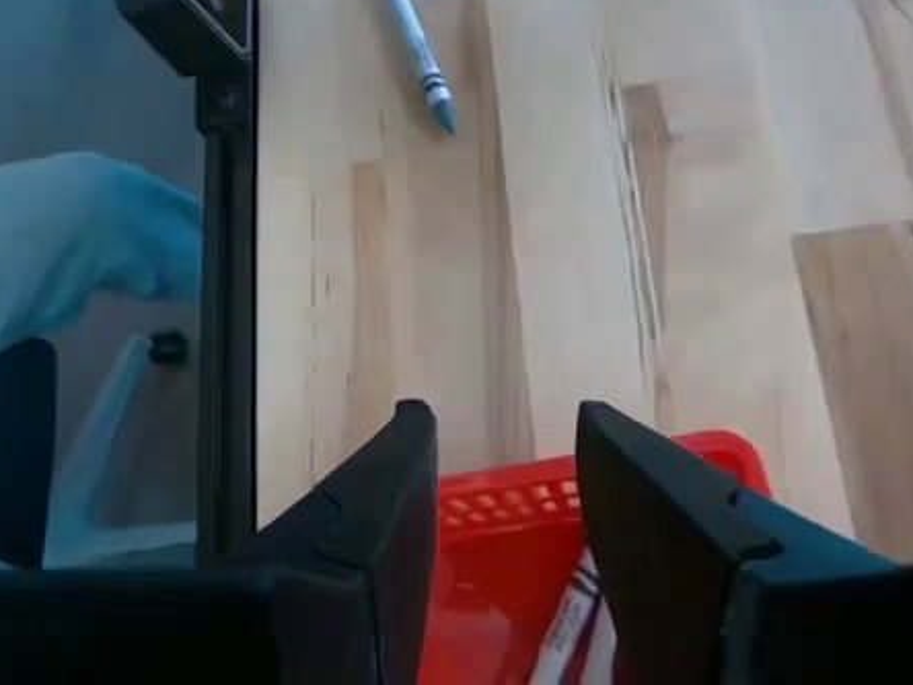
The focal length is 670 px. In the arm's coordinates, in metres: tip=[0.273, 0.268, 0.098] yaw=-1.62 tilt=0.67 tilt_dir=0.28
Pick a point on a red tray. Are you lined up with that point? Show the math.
Red tray: pixel (500, 511)
Spot straight below the gripper: (552, 451)
Error right in the image ~ -0.018 m
Error up in the image ~ -0.013 m
Image right, in the arm's axes = (cos(yaw), sin(yaw)) = (cos(-1.62), sin(-1.62)) = (-0.049, -0.999)
Image up, in the arm's axes = (-sin(yaw), cos(yaw)) = (0.999, -0.049)
Move = error right * image right + error up * image up = -0.018 * (-0.049, -0.999) + (-0.013) * (0.999, -0.049) = (-0.012, 0.019) m
New position = tip + move = (0.273, 0.268) + (-0.012, 0.019) = (0.261, 0.287) m
Length of the move = sqrt((-0.012)**2 + 0.019**2) = 0.022 m
Lined up (within 0.02 m)? 0.022 >= 0.02, so no
